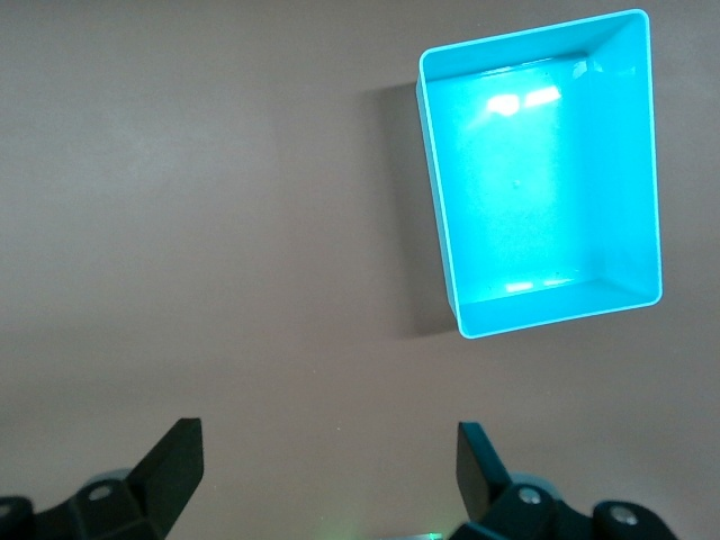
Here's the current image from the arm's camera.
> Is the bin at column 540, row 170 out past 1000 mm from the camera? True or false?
false
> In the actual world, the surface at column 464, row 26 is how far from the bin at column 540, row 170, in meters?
roughly 0.208 m
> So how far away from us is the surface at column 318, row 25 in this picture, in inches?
Somewhere near 21.2 in.
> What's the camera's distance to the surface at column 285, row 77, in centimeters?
Looks like 54.9 cm.
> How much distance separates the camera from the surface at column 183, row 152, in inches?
About 22.2 in from the camera.
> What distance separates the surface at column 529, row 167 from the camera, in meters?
Its depth is about 0.576 m.
